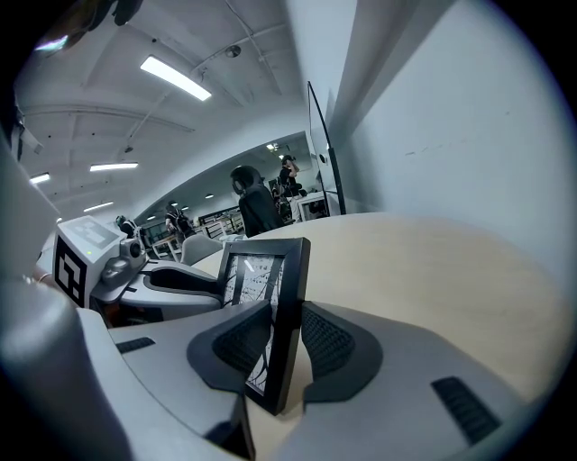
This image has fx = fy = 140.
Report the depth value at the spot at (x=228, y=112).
~101 inches

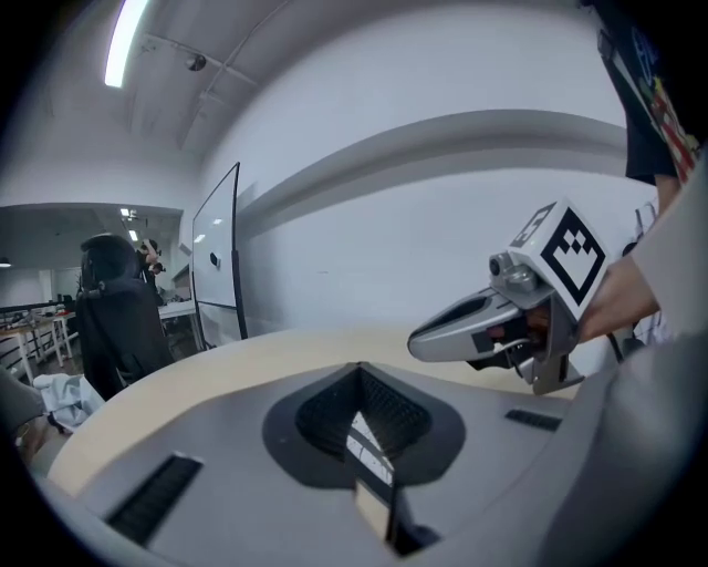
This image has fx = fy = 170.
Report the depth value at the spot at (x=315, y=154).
~26 inches

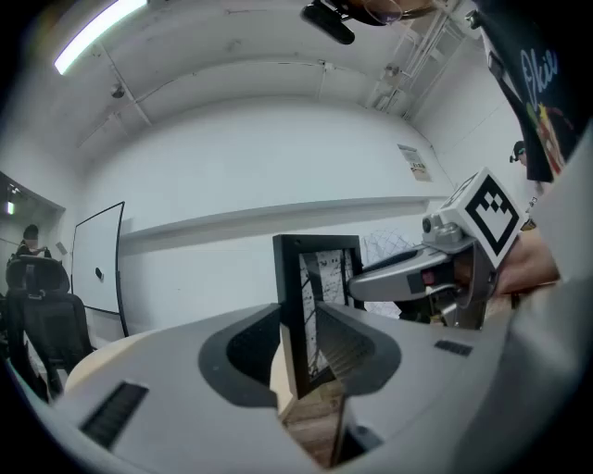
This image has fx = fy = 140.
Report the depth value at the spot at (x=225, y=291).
~38 inches

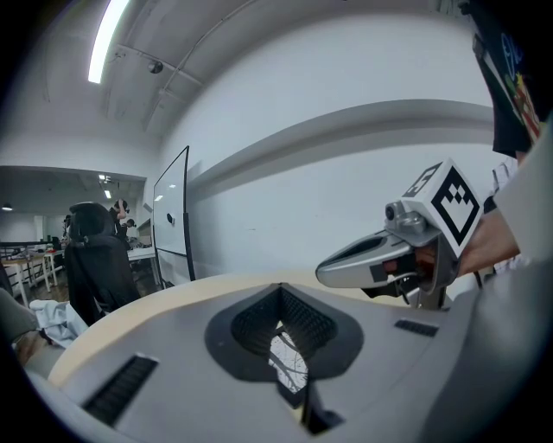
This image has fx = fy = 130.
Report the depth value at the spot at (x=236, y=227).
~40 inches

